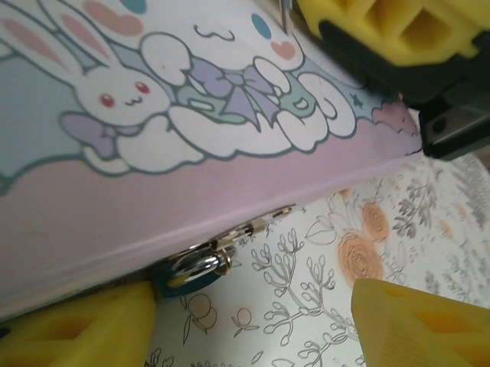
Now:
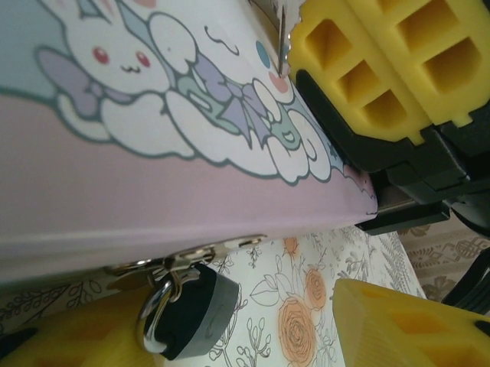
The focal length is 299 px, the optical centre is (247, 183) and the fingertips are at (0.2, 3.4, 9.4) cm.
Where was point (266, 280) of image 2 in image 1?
[319, 221]
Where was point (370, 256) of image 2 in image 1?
[436, 179]
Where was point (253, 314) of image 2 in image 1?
[311, 253]
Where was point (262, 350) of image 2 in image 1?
[326, 283]
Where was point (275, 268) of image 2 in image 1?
[327, 209]
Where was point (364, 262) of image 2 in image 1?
[430, 186]
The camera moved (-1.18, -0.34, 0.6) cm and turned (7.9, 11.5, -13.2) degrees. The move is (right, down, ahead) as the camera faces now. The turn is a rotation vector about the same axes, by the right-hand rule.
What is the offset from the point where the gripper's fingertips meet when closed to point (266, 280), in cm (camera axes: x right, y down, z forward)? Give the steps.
Same point in image 1: (319, 221)
Lens distortion: small
Corrected for the turn = (319, 221) rotated by (-7.9, -11.5, 13.2) degrees = (244, 271)
Parallax in x = 244 − 266 = -22 px
Pixels from centre = 244 − 247 = -3 px
Depth = (focal length × move right − pixels from centre × move ahead) ÷ parallax = (299 × (-1.18) − (-3) × 0.6) ÷ (-22) = (-352.82 − (-1.8)) ÷ (-22) = -351.02 ÷ (-22) = 16.0 cm
Right of the camera = (x − centre x) × depth ÷ focal length = (266 − 247) × 16.0 ÷ 299 = 1.0 cm
Down from the camera = (y − centre y) × depth ÷ focal length = (280 − 183) × 16.0 ÷ 299 = 5.2 cm
From the fingertips = (right, down, depth) − fingertips = (1.0, 5.2, 16.0) − (0.2, 3.4, 9.4) = (0.8, 1.8, 6.6) cm
Would the fingertips close on that exact spot? no
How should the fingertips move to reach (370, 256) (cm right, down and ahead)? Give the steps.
Same point in image 1: (436, 179)
Lens distortion: small, but the point shifts too little to triangulate reliably
Estimated depth ≈ 32.0 cm
Right of the camera = (x − centre x) × depth ÷ focal length = (370 − 247) × 32.0 ÷ 299 = 13.2 cm
Down from the camera = (y − centre y) × depth ÷ focal length = (256 − 183) × 32.0 ÷ 299 = 7.8 cm
From the fingertips = (right, down, depth) − fingertips = (13.2, 7.8, 32.0) − (0.2, 3.4, 9.4) = (13.0, 4.4, 22.6) cm
Would the fingertips close on that exact spot? no
